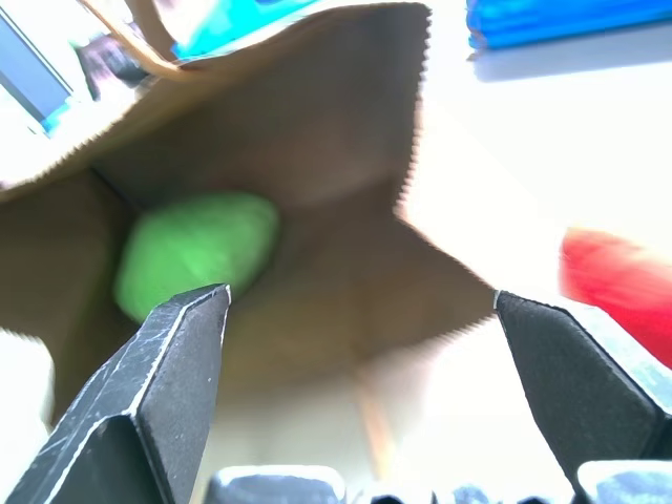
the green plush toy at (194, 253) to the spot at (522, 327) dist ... 158 mm
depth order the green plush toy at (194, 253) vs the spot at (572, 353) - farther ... The green plush toy at (194, 253)
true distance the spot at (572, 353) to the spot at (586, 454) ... 17 mm
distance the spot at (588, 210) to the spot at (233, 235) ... 181 mm
